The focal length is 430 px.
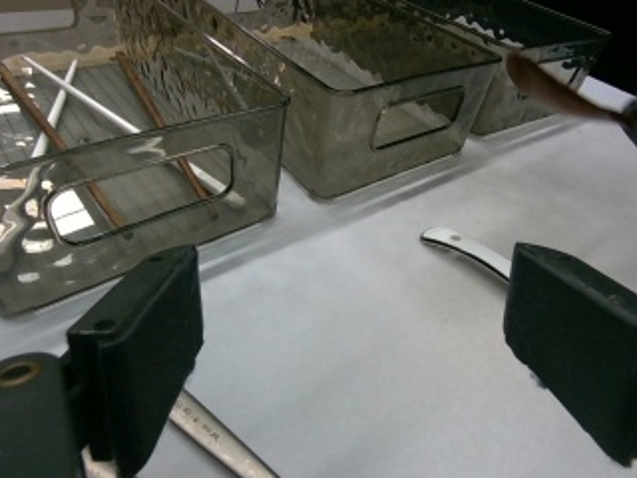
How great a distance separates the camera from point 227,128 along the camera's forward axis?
0.20 m

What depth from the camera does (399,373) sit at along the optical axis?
19.8cm

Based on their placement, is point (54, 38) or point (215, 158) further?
point (54, 38)

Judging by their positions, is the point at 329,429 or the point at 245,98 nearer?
the point at 329,429

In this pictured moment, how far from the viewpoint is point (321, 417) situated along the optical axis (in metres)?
0.18

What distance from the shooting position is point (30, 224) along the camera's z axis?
16.9 cm

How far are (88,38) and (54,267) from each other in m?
0.27

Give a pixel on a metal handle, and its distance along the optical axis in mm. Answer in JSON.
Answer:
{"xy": [466, 247], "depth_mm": 254}

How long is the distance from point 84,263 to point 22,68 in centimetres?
25.0

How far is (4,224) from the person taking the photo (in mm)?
164

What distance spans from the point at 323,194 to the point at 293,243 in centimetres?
4.5

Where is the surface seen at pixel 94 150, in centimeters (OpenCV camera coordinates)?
(-8.6, -3.4, 16.6)

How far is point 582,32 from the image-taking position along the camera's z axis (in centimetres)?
40.2

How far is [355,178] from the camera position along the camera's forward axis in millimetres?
283

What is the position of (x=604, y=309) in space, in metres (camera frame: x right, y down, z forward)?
(0.047, 0.012, 0.071)

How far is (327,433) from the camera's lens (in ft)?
0.57

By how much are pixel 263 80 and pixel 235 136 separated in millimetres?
43

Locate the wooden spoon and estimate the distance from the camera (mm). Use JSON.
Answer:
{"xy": [544, 90], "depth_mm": 210}

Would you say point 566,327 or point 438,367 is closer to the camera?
point 566,327
